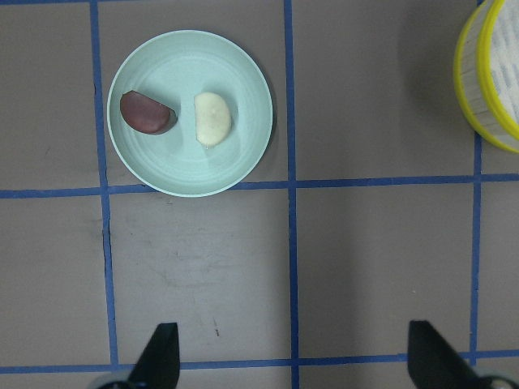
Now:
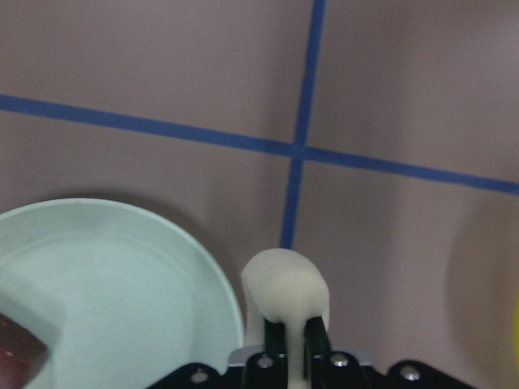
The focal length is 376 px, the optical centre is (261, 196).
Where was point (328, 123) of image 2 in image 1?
out of view
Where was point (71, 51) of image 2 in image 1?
out of view
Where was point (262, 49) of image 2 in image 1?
out of view
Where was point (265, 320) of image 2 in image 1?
on the gripper
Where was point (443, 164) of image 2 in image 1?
out of view
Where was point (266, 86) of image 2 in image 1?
out of view
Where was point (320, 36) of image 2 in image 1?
out of view
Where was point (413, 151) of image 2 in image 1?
out of view
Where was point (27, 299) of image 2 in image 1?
[159, 92]
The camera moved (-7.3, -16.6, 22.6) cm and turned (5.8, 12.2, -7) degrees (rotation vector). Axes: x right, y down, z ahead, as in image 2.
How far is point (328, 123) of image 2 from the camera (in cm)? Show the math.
In image 1: out of view, so can't triangulate
Depth ≈ 26.7 cm
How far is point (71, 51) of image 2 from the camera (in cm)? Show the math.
In image 1: out of view, so can't triangulate
Depth ≈ 23.3 cm
